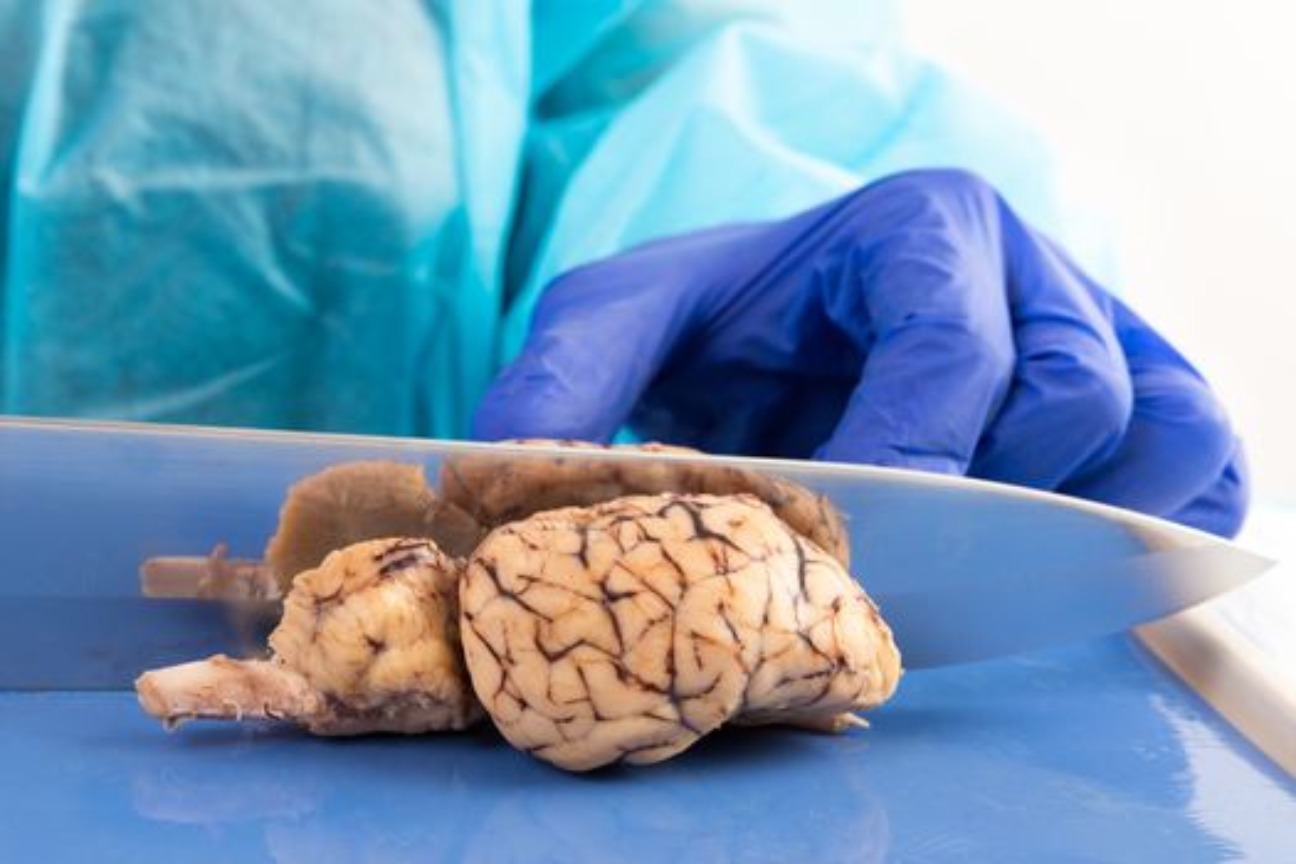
How far is the blue latex glove at (884, 356) from where the picture was taken in mm?
Judging by eye, the blue latex glove at (884, 356) is 419 mm from the camera.
